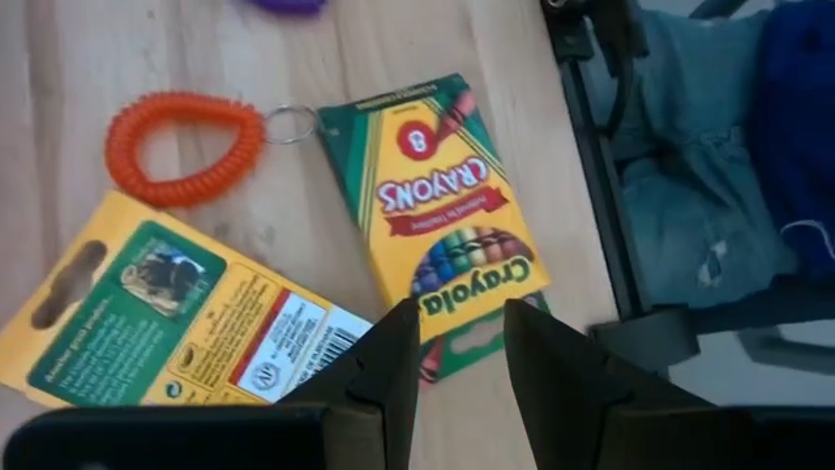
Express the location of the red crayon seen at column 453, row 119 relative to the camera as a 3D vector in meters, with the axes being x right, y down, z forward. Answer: (0.014, -0.053, 0.186)
